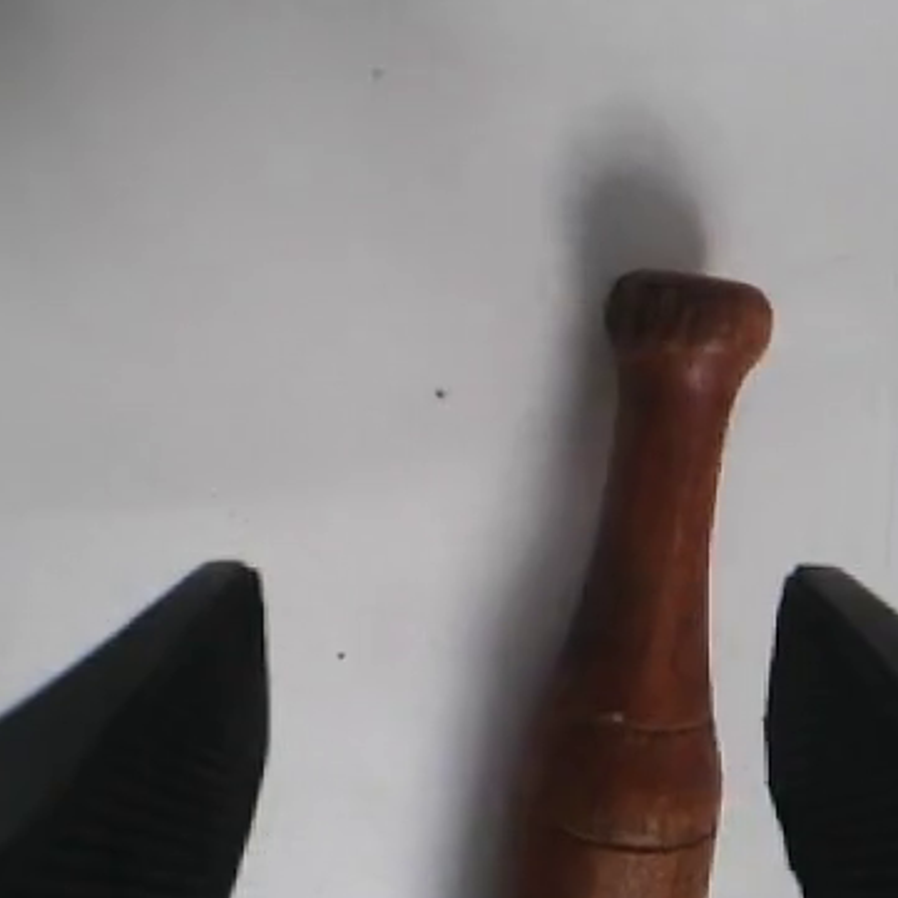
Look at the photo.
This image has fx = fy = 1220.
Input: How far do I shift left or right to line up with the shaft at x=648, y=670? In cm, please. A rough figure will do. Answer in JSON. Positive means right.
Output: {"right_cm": 2}
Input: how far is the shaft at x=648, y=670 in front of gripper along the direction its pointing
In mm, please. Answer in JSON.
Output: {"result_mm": 44}
